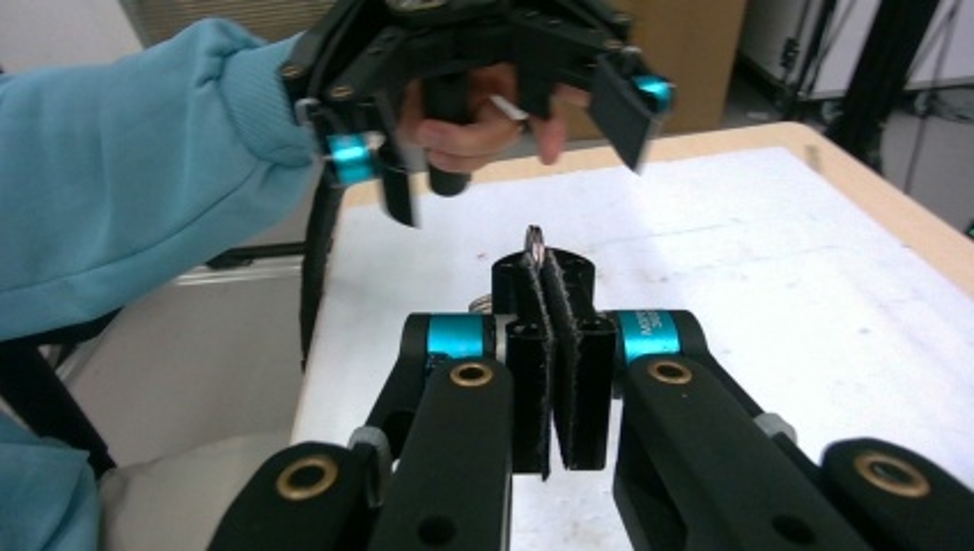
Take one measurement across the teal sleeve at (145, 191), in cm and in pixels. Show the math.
Real span ~ 13.3 cm
Opposite edges: (111, 65), (169, 278)
Span in the image = sqrt((169 - 111)**2 + (278 - 65)**2) = 221 px
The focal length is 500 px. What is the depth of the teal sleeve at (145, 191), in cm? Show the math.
Depth = focal length * real span / span in the image = 500 * 13.3 / 221 = 30.1 cm
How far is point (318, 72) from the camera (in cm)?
17.0
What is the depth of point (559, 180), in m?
0.559
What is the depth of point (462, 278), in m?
0.450
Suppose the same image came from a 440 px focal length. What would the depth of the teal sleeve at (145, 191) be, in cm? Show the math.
Depth = focal length * real span / span in the image = 440 * 13.3 / 221 = 26.5 cm
